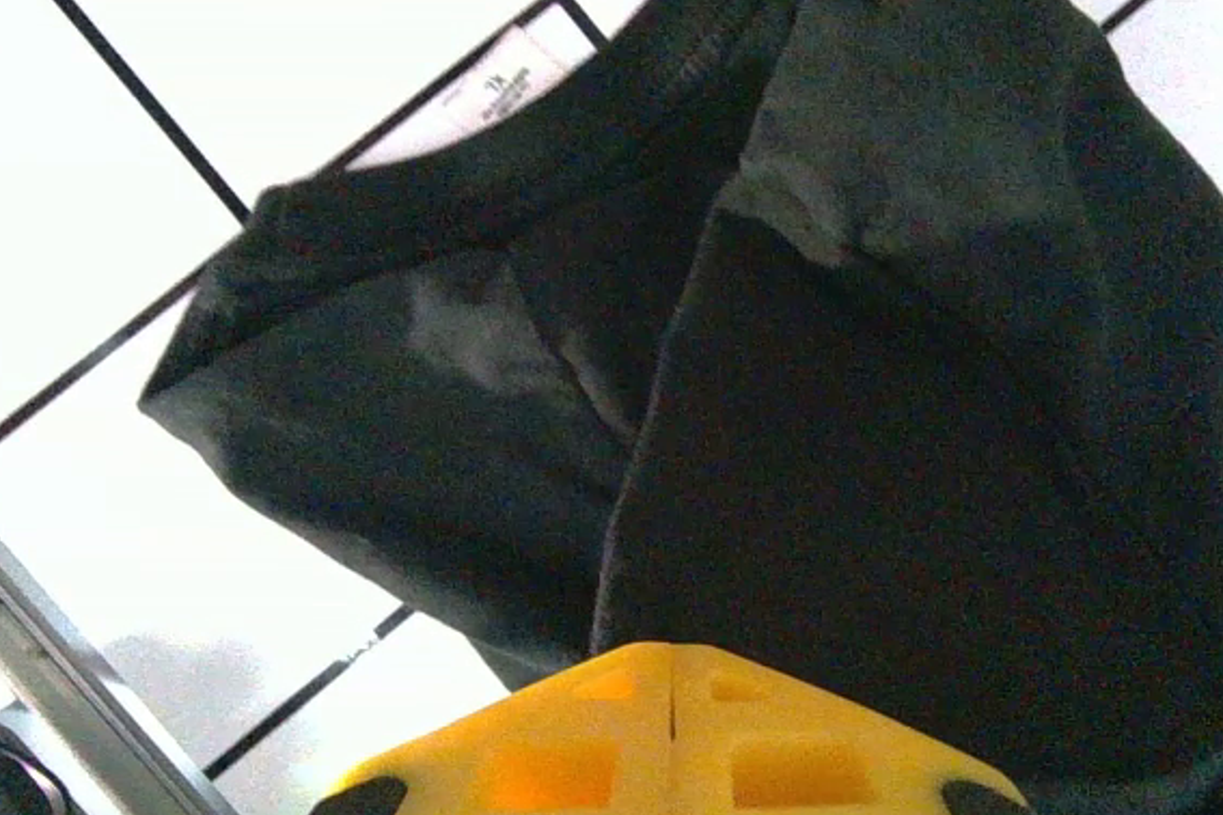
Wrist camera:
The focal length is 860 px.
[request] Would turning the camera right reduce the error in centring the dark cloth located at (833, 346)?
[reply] yes
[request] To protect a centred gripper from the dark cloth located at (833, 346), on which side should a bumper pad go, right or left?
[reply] right
